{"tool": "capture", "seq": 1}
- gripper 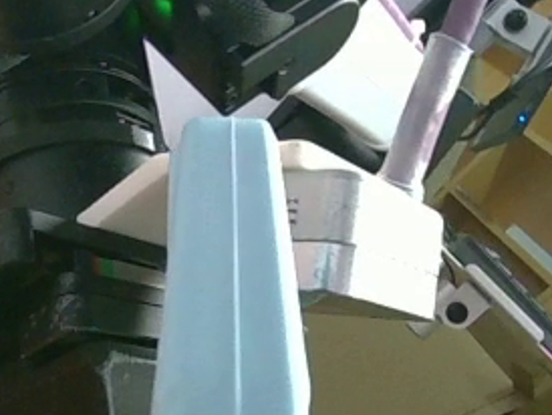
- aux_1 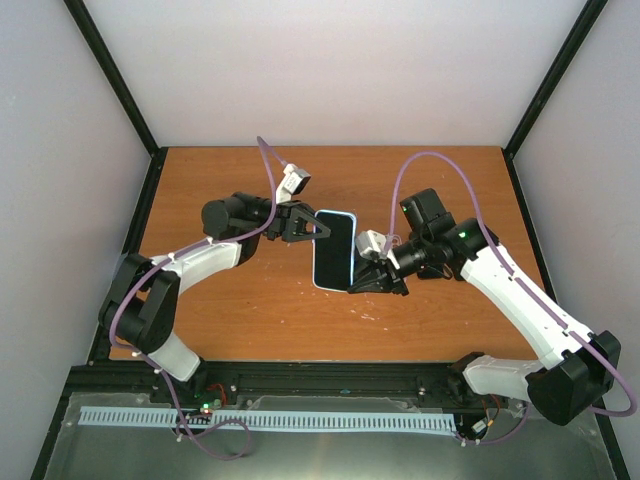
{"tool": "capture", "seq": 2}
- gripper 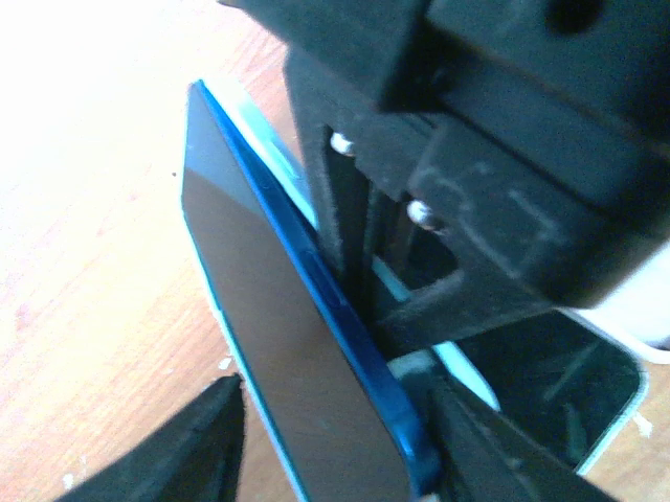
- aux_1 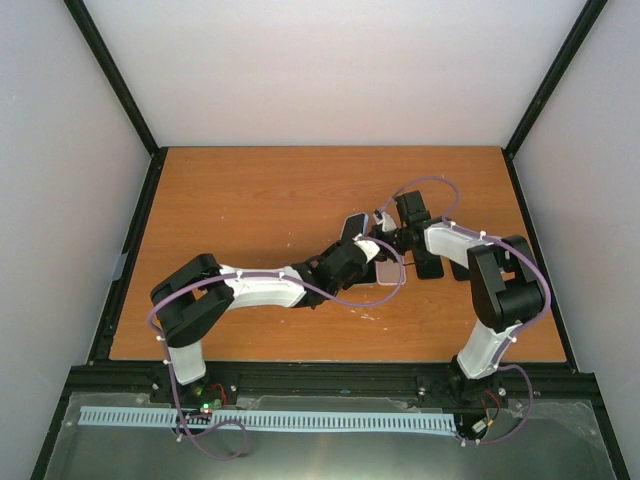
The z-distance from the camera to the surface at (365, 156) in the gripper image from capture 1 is 47.1 centimetres.
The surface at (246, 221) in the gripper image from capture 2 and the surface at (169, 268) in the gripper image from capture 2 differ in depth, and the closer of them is the surface at (246, 221) in the gripper image from capture 2.
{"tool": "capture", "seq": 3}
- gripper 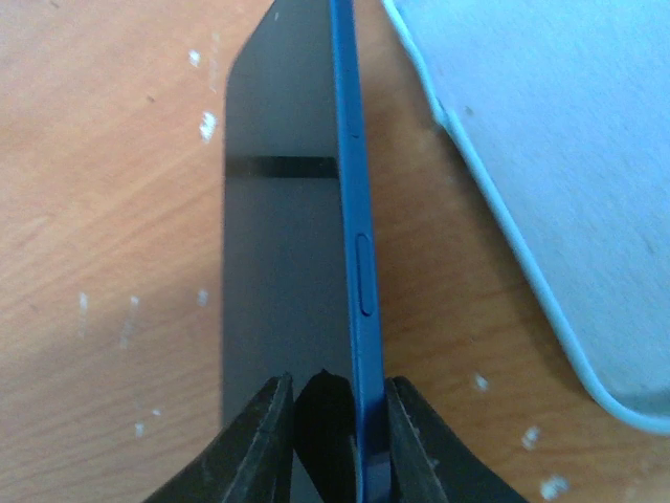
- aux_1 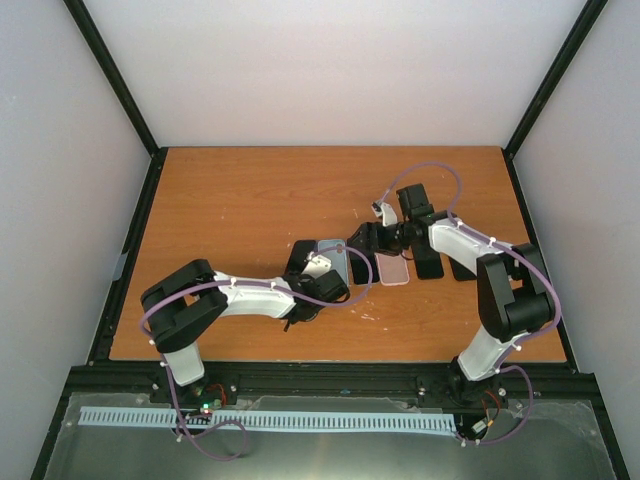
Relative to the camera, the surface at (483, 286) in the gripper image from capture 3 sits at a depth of 11.1 centimetres.
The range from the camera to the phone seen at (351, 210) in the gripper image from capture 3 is 8.9 centimetres.
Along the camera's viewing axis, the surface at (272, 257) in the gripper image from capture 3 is 11.9 centimetres out.
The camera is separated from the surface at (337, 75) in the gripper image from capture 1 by 36.7 centimetres.
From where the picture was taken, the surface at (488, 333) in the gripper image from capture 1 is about 374.1 centimetres away.
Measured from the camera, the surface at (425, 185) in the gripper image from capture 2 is 4.3 centimetres away.
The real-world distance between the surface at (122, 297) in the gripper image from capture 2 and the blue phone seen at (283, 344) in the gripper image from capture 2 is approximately 19.5 centimetres.
